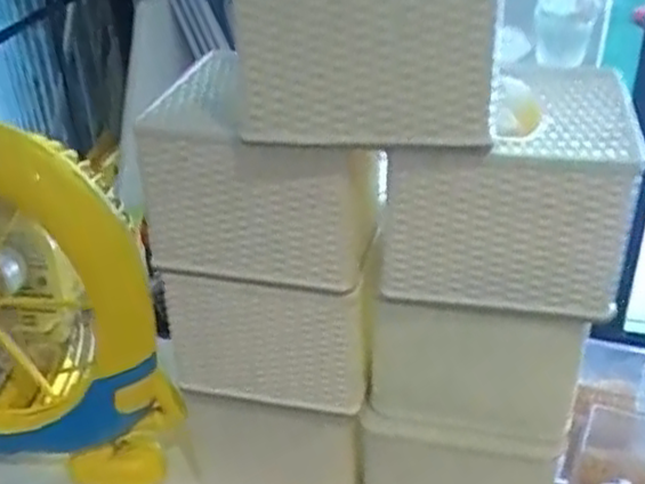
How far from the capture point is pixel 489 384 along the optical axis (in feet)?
1.523

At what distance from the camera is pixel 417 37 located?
13.28 inches

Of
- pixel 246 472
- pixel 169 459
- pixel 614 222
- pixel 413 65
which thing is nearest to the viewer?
pixel 413 65

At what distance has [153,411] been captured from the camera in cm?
54.7

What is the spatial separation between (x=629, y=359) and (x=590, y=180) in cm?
22.4

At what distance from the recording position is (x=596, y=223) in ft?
1.235

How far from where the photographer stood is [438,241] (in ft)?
1.330

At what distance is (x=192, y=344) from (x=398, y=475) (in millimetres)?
284

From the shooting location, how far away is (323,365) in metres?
0.472

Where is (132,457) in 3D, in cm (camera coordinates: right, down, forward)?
(-13.6, 15.4, 56.5)

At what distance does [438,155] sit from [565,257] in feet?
0.279

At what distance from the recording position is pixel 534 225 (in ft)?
1.265

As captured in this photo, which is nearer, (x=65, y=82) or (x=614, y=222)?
(x=614, y=222)

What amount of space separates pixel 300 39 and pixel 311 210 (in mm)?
100

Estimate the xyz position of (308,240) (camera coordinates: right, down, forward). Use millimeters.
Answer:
(-7, -1, 417)

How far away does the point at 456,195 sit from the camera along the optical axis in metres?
0.382

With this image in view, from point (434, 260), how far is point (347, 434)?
0.501 ft

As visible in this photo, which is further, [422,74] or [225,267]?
[225,267]

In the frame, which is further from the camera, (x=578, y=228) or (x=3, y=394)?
(x=3, y=394)

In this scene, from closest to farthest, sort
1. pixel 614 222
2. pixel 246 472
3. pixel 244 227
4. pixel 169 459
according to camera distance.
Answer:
pixel 614 222
pixel 244 227
pixel 246 472
pixel 169 459

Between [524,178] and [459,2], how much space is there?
0.299ft

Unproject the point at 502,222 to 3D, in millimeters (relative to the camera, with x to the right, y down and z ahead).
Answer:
(88, -10, 390)

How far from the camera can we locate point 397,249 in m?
0.410
